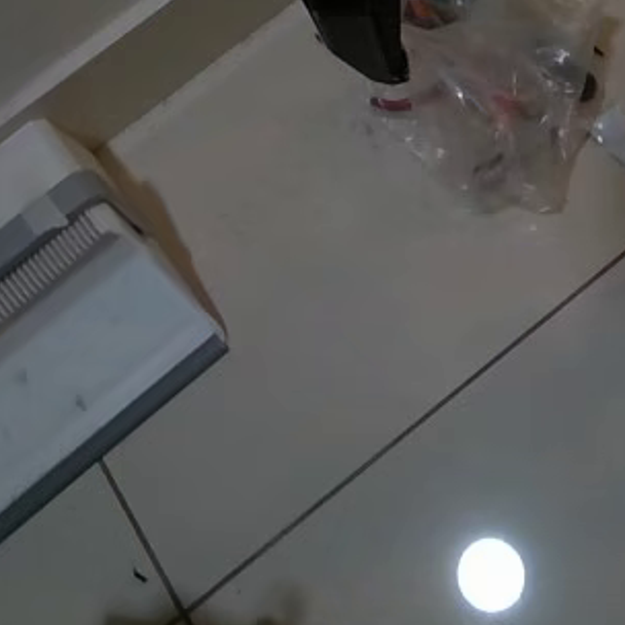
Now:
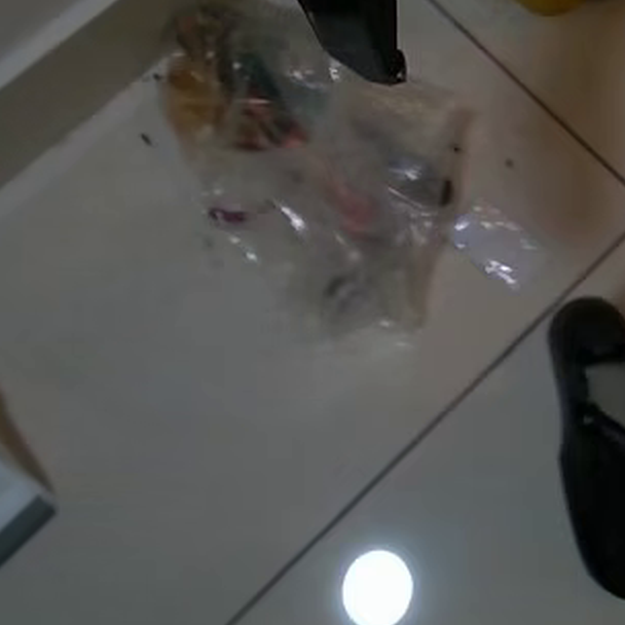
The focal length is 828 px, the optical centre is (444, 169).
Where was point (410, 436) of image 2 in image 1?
[545, 310]
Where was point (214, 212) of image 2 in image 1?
[376, 101]
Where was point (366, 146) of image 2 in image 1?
[518, 33]
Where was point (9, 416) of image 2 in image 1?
[195, 266]
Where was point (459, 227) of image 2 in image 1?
[600, 124]
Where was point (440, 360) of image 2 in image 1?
[577, 244]
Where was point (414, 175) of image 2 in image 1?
[561, 61]
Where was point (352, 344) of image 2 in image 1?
[495, 224]
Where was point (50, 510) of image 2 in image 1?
[224, 348]
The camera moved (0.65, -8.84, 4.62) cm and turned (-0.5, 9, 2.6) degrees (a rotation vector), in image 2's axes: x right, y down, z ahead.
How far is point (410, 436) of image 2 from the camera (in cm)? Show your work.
Same point in image 1: (545, 310)
Lens distortion: small
Corrected for the turn = (545, 310) rotated by (0.5, -9, -2.6) degrees = (420, 300)
Shift in y = 300 - 436 = -136 px
Pixels from centre = 300 - 169 = 131 px
Depth = (focal length × move down - pixels from centre × move ahead) / shift = (828 × (-8.84) - 131 × 4.62) / (-136) = (-7319.52 - 605.22) / (-136) = -7924.74 / (-136) = 58.3 cm
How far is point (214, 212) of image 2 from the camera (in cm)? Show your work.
Same point in image 1: (376, 101)
Lens distortion: small
Corrected for the turn = (376, 101) rotated by (0.5, -9, -2.6) degrees = (239, 98)
Shift in y = 98 - 212 = -114 px
Pixels from centre = 98 - 169 = -71 px
Depth = (focal length × move down - pixels from centre × move ahead) / shift = (828 × (-8.84) - (-71) × 4.62) / (-114) = (-7319.52 - (-328.02)) / (-114) = -6991.5 / (-114) = 61.3 cm
